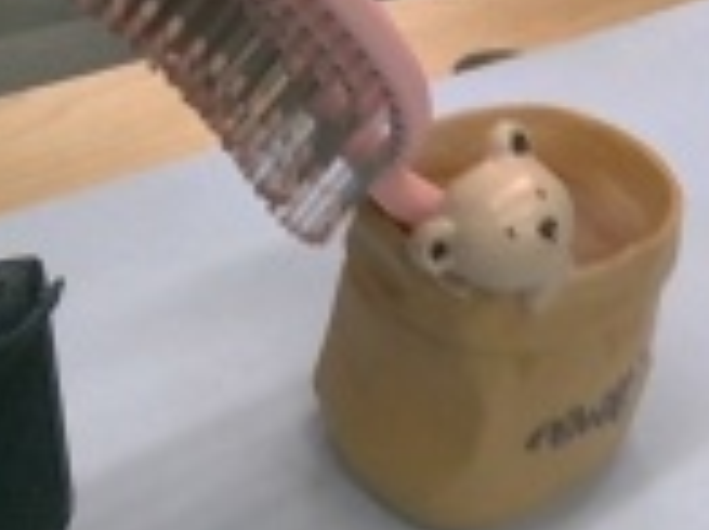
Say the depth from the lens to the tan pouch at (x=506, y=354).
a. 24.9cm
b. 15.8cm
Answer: a
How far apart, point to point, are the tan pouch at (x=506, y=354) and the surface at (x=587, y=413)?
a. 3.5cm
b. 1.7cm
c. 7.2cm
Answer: a
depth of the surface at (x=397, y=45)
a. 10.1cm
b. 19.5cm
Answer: b
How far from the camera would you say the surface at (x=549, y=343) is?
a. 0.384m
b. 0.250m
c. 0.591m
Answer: b
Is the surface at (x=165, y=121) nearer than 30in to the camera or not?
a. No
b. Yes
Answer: b
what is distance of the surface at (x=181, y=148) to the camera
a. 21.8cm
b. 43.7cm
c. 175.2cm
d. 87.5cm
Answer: b
